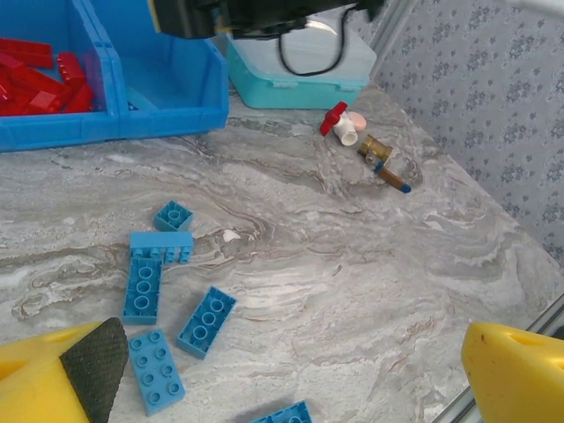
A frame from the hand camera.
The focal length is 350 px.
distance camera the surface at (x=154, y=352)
12.0 inches
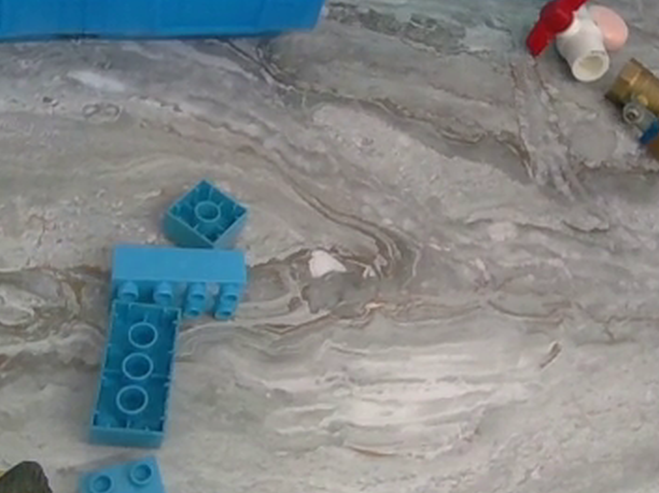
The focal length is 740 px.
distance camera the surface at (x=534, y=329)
17.5 inches
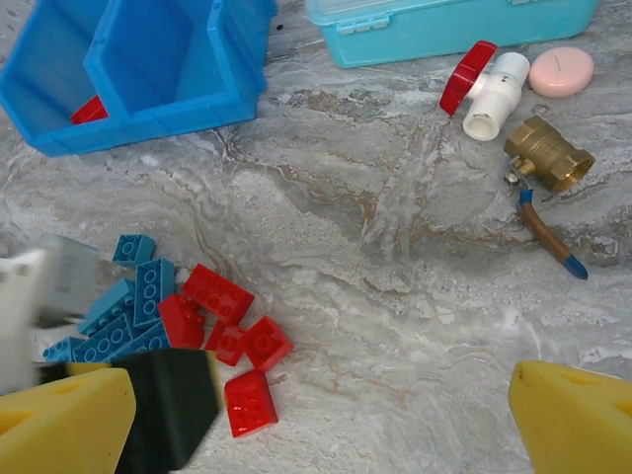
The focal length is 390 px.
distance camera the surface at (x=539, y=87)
13.4 inches
